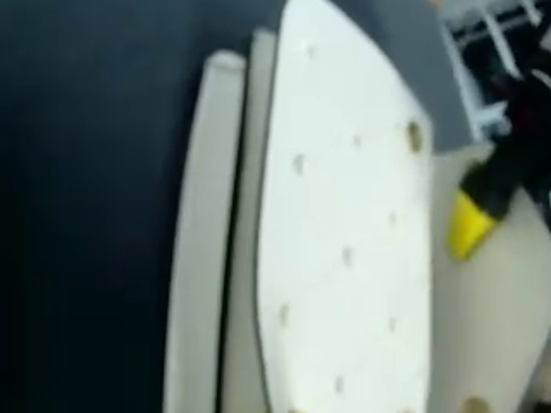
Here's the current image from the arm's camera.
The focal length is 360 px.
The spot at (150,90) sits 5.9 inches from the camera.
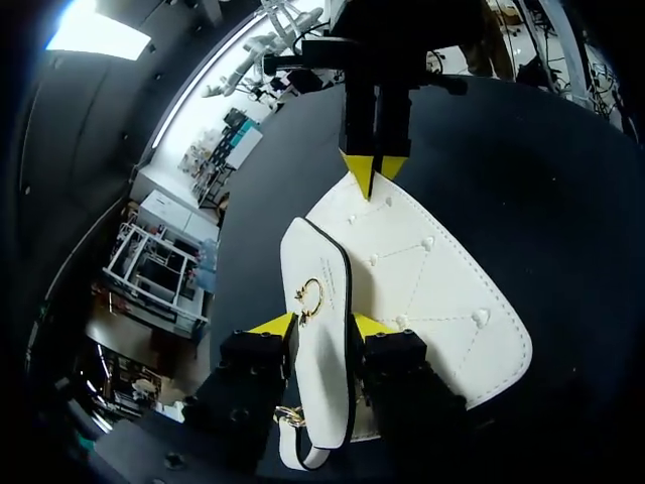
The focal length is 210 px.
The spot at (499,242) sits 4.6 inches from the camera.
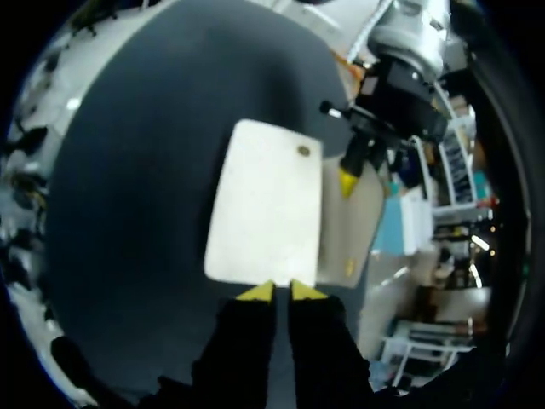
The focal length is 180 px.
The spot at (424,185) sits 84.4 inches from the camera.
